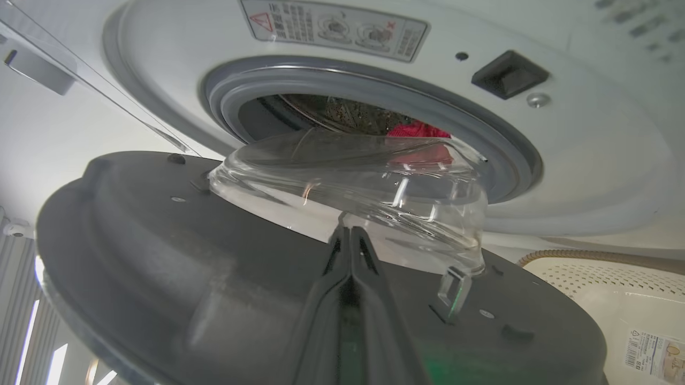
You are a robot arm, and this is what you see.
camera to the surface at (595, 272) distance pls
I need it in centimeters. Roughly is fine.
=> 38 cm
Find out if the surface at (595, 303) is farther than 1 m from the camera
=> No
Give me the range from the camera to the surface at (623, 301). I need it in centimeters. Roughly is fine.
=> 39 cm
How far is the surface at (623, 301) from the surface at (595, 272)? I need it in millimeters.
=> 89 mm
